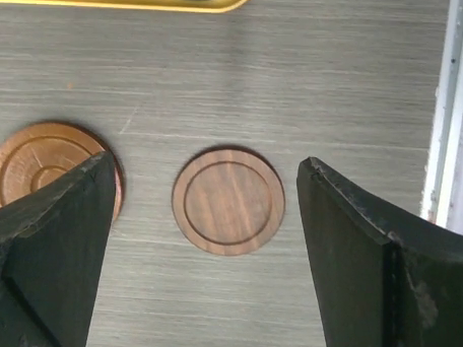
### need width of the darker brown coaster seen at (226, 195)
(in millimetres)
About 89 mm

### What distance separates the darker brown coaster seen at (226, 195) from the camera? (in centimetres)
About 35.1 cm

